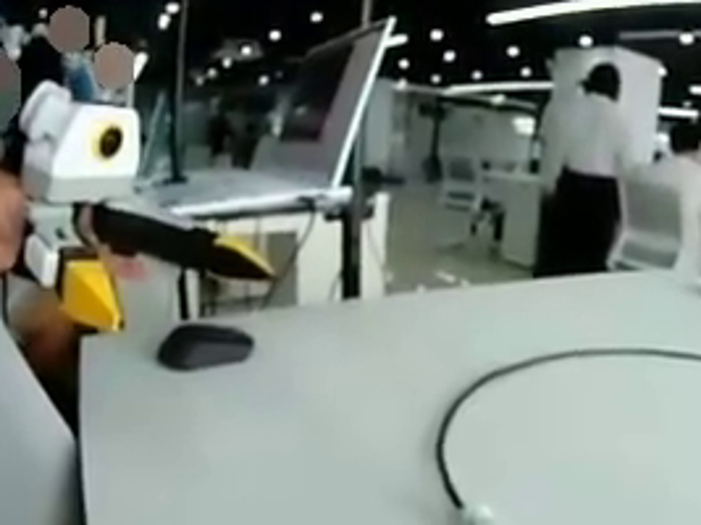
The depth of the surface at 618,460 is 14.2 in.
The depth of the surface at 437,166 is 203.6 in.
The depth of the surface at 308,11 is 194.3 in.
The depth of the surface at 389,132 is 210.9 in.
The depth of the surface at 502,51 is 205.7 in.
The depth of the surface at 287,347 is 22.9 in.
